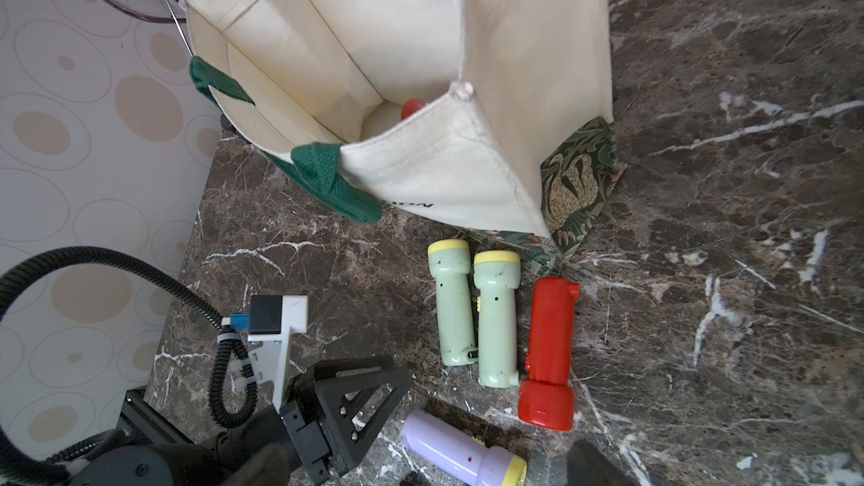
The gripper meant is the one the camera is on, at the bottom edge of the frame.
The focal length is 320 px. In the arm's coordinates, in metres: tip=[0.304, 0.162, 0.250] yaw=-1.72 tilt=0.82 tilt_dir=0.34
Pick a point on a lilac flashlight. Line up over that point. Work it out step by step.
Lilac flashlight: at (489, 469)
Going straight down, the gripper lands at: (534, 398)
Gap right in the picture ~ -0.041 m
Gap up in the picture ~ -0.056 m
Picture right, in the arm's axes = (cos(yaw), sin(yaw)) = (cos(-1.72), sin(-1.72)) = (-0.149, -0.989)
Picture up, in the arm's axes = (-sin(yaw), cos(yaw)) = (0.989, -0.149)
Move = gap right * picture right + gap up * picture up = -0.041 * (-0.149, -0.989) + (-0.056) * (0.989, -0.149) = (-0.049, 0.049) m
New position = tip + move = (0.304, 0.162) + (-0.049, 0.049) = (0.255, 0.211) m
Length of the move = sqrt((-0.049)**2 + 0.049**2) = 0.069 m
Lined up before moving (within 0.02 m)? 0.069 >= 0.02, so no
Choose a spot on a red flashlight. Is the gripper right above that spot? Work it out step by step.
Red flashlight: at (546, 392)
Going straight down, the gripper lands at: (534, 398)
Gap right in the picture ~ 0.010 m
Gap up in the picture ~ 0.006 m
Picture right, in the arm's axes = (cos(yaw), sin(yaw)) = (cos(-1.72), sin(-1.72)) = (-0.149, -0.989)
Picture up, in the arm's axes = (-sin(yaw), cos(yaw)) = (0.989, -0.149)
Move = gap right * picture right + gap up * picture up = 0.010 * (-0.149, -0.989) + 0.006 * (0.989, -0.149) = (0.004, -0.011) m
New position = tip + move = (0.304, 0.162) + (0.004, -0.011) = (0.308, 0.151) m
Length of the move = sqrt(0.004**2 + (-0.011)**2) = 0.012 m
Lined up (within 0.02 m)? 0.012 < 0.02, so yes
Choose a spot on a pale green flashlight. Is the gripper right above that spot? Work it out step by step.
Pale green flashlight: at (499, 262)
Going straight down, the gripper lands at: (534, 398)
Gap right in the picture ~ -0.023 m
Gap up in the picture ~ 0.114 m
Picture right, in the arm's axes = (cos(yaw), sin(yaw)) = (cos(-1.72), sin(-1.72)) = (-0.149, -0.989)
Picture up, in the arm's axes = (-sin(yaw), cos(yaw)) = (0.989, -0.149)
Move = gap right * picture right + gap up * picture up = -0.023 * (-0.149, -0.989) + 0.114 * (0.989, -0.149) = (0.116, 0.006) m
New position = tip + move = (0.304, 0.162) + (0.116, 0.006) = (0.420, 0.168) m
Length of the move = sqrt(0.116**2 + 0.006**2) = 0.116 m
Lined up (within 0.02 m)? 0.116 >= 0.02, so no
